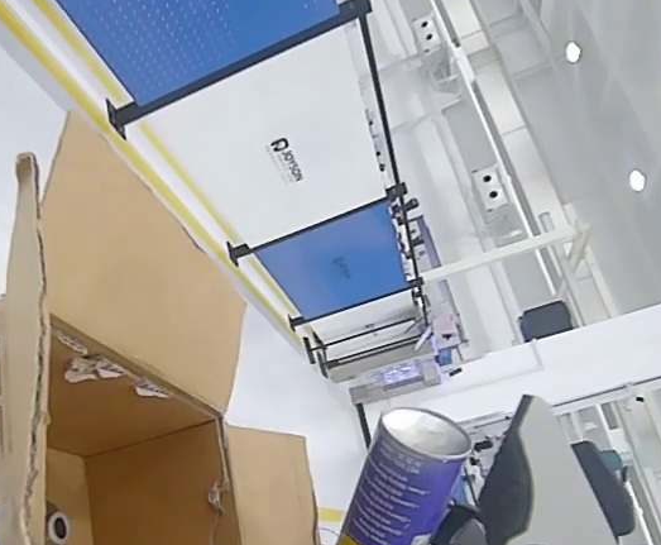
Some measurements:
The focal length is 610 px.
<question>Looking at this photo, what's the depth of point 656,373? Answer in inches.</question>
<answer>256.4 inches</answer>
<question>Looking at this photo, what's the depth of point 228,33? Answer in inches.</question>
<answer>95.2 inches</answer>
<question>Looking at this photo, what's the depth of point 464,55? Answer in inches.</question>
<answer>350.8 inches</answer>
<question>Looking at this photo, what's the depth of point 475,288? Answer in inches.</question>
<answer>317.9 inches</answer>
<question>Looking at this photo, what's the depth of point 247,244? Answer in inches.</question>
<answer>147.2 inches</answer>
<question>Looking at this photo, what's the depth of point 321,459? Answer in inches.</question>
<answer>176.7 inches</answer>
